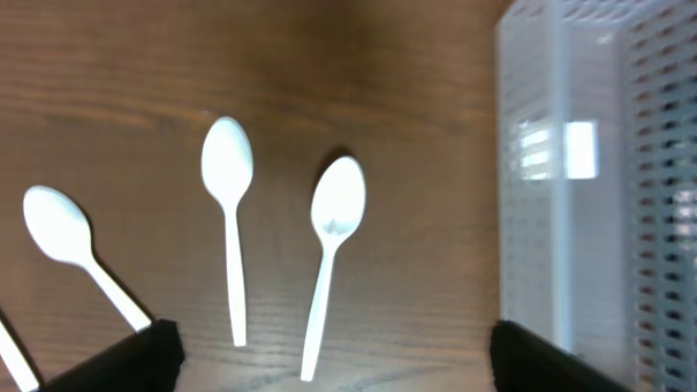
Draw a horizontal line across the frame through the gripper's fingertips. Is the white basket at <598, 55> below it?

No

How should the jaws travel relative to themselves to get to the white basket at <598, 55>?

21.8 cm right; 5.1 cm up; 25.6 cm forward

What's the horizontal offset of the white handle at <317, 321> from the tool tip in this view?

1.0 cm left

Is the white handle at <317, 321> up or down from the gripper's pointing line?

Down

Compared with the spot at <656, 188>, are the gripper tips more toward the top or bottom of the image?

Bottom

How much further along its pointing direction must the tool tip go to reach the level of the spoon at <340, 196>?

18.2 cm

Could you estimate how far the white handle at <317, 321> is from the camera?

28.4 cm

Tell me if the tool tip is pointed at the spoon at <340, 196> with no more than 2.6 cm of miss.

No

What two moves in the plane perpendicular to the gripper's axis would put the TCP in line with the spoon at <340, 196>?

0.7 cm right; 4.2 cm down

